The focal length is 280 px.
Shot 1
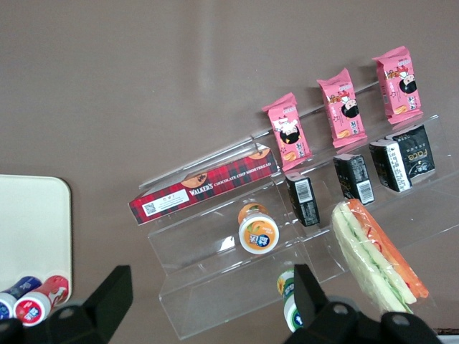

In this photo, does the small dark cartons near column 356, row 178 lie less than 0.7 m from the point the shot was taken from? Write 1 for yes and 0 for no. 1
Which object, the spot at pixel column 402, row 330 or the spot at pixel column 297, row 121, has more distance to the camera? The spot at pixel column 297, row 121.
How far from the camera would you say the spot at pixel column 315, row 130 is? 0.536 m.
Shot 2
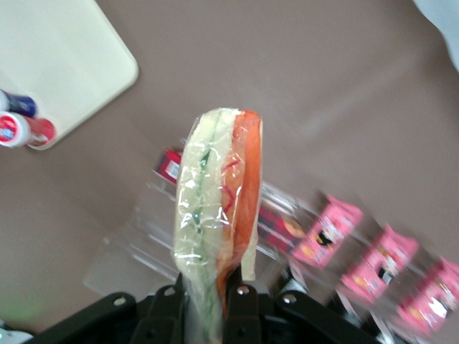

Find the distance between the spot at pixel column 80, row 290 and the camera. 0.554 m.
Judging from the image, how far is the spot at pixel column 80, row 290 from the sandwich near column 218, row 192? 0.566 m.
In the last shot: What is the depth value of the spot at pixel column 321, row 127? 0.492 m.
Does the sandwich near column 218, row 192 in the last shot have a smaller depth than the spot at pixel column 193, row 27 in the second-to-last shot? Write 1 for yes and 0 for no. 1
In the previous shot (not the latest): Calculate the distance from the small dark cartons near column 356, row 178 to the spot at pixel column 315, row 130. 0.164 m.
